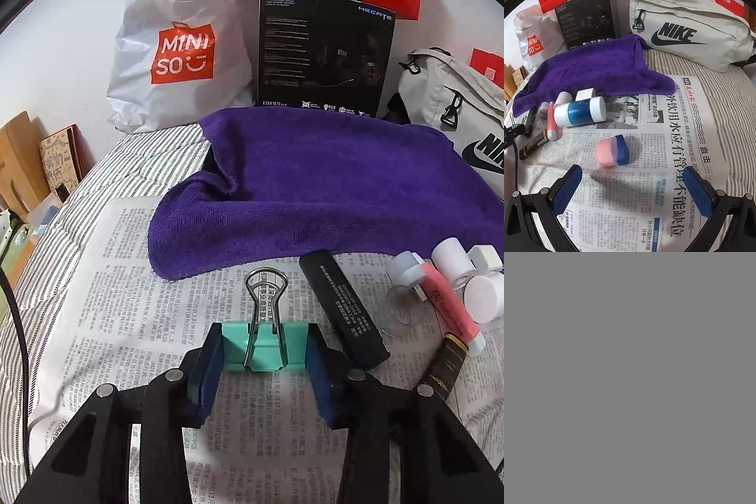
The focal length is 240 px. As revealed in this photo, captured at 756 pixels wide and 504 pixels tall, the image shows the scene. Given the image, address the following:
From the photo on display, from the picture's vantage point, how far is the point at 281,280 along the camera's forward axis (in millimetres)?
143

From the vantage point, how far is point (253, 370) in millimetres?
106

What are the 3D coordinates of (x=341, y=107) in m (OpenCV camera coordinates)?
(0.147, -0.251, 0.333)

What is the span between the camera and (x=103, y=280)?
147 mm

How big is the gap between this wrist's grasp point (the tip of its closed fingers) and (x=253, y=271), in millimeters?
36

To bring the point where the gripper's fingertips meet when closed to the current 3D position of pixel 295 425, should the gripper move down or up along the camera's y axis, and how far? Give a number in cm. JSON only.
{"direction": "down", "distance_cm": 3.7}

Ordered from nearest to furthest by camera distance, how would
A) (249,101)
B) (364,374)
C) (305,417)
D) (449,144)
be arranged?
1. (364,374)
2. (305,417)
3. (449,144)
4. (249,101)

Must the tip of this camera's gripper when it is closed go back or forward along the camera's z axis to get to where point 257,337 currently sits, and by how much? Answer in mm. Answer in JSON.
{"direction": "back", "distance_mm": 20}

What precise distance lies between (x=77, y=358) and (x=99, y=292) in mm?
50

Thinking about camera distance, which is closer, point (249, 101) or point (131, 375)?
point (131, 375)

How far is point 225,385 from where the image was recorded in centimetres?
10.5

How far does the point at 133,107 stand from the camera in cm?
28.7

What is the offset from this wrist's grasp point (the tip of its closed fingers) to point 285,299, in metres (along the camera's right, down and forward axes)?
(0.013, -0.016, 0.010)

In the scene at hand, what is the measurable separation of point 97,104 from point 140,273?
560mm

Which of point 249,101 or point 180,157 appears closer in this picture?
point 180,157

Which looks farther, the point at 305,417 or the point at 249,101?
the point at 249,101

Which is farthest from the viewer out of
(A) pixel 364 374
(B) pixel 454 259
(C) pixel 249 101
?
(C) pixel 249 101

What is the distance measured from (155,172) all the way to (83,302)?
6.36 inches

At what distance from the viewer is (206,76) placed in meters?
0.253

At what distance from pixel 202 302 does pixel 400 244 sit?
13.6 centimetres

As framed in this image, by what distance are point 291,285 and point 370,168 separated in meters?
0.176

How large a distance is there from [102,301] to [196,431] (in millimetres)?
104

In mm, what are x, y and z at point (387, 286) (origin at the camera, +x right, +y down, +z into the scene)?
(90, 22, 140)

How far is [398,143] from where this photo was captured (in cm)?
26.6

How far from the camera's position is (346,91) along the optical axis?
308 mm

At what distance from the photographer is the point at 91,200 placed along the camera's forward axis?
0.720 ft

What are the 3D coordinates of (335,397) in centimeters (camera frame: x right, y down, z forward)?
(2.6, 4.6, 6.2)
